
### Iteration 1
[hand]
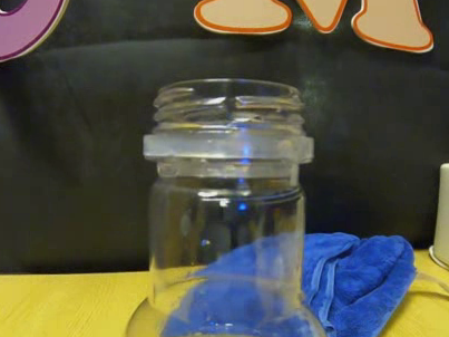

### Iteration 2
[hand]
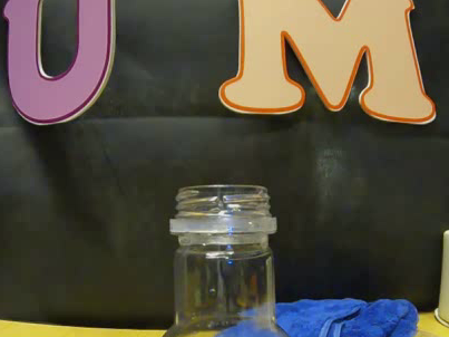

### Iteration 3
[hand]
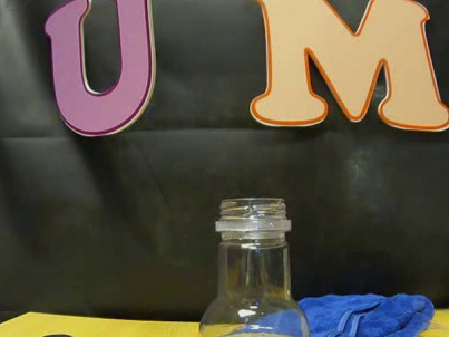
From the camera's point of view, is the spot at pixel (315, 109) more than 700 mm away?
No
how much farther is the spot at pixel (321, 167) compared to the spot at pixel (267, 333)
Roughly 391 mm
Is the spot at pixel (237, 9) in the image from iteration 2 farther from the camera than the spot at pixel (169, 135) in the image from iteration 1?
Yes
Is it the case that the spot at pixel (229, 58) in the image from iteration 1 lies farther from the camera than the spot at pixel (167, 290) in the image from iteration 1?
Yes
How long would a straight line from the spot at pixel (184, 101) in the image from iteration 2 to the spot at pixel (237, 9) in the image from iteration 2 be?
Roughly 194 mm
